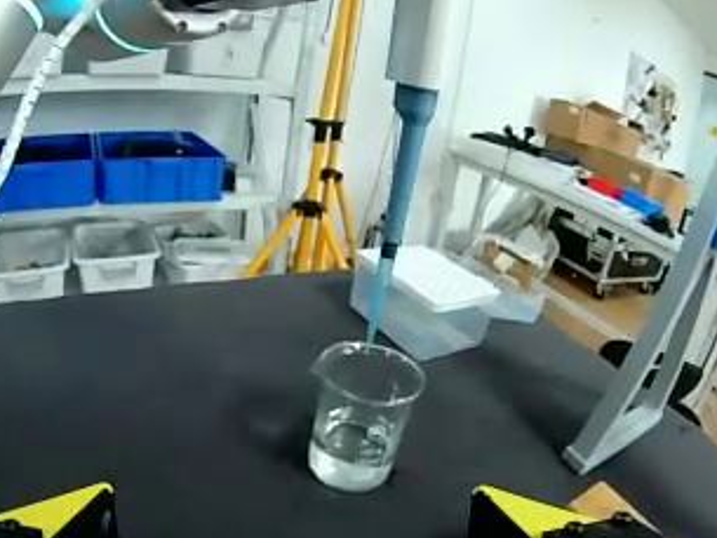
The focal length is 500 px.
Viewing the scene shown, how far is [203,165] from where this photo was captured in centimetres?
151.9

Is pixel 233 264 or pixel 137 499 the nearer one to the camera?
pixel 137 499

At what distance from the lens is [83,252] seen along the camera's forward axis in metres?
1.683

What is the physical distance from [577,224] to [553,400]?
303.4cm

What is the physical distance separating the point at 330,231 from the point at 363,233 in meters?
0.996

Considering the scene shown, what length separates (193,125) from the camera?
2.044m

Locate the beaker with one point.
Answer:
(363,414)

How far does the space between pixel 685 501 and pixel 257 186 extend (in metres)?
1.763

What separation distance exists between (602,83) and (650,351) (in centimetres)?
396.1

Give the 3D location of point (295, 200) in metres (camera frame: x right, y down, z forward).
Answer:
(-0.233, -0.256, 1.829)

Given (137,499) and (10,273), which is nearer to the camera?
(137,499)

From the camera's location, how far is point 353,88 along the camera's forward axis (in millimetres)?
2389

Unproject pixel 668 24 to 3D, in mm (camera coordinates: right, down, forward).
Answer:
(3134, -2471, 3776)

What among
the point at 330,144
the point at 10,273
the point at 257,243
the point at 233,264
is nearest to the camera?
the point at 10,273

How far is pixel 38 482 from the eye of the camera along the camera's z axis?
244 mm

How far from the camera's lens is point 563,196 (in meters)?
1.985

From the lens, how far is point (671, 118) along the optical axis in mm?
4264

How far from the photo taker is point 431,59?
20.6 centimetres
